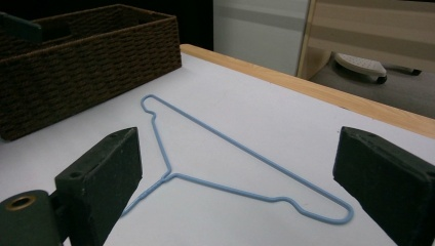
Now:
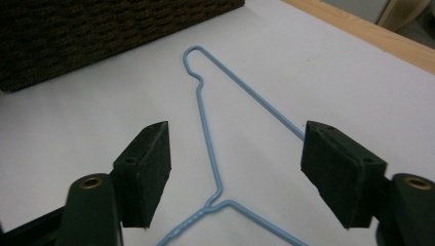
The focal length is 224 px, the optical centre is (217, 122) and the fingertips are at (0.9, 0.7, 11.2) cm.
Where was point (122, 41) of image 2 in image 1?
[96, 97]
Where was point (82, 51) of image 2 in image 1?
[67, 106]
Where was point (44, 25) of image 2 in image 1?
[42, 90]
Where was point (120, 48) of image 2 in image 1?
[95, 102]
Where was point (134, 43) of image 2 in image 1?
[105, 98]
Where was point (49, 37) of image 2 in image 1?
[45, 98]
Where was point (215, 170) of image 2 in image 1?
[166, 160]
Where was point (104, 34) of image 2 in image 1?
[83, 93]
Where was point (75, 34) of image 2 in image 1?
[63, 94]
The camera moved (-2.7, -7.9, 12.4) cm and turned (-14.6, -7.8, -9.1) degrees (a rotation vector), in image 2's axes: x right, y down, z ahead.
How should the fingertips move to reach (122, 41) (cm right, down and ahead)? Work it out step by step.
In image 1: (96, 97)
Lens distortion: small
Without the rotation = (96, 97) rotated by (14.6, 7.8, 9.1) degrees = (136, 23)
Shift in y = 23 - 41 = -18 px
Pixels from centre = 23 - 122 = -99 px
Depth = (focal length × move down - pixels from centre × move ahead) / shift = (224 × (-7.9) - (-99) × 12.4) / (-18) = (-1769.6 - (-1227.6)) / (-18) = -542 / (-18) = 30.1 cm
Right of the camera ≈ -12.8 cm
Down from the camera ≈ -11.0 cm
Offset = (right, down, depth) - fingertips = (-12.8, -11.0, 30.1) - (0.9, 0.7, 11.2) = (-13.7, -11.7, 18.9) cm
Between the fingers? no
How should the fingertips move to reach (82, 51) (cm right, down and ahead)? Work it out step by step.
In image 1: (67, 106)
Lens distortion: small
Without the rotation = (67, 106) rotated by (14.6, 7.8, 9.1) degrees = (109, 29)
Shift in x = 109 - 82 = 27 px
Pixels from centre = 109 - 217 = -108 px
Depth = (focal length × move right - pixels from centre × move ahead) / shift = (224 × (-2.7) - (-108) × 12.4) / 27 = (-604.8 - (-1339.2)) / 27 = 734.4 / 27 = 27.2 cm
Right of the camera = (x - centre x) × depth / focal length = (82 - 217) × 27.2 / 224 = -16.4 cm
Down from the camera = (y - centre y) × depth / focal length = (51 - 122) × 27.2 / 224 = -8.6 cm
Offset = (right, down, depth) - fingertips = (-16.4, -8.6, 27.2) - (0.9, 0.7, 11.2) = (-17.3, -9.3, 16.0) cm
Between the fingers? no
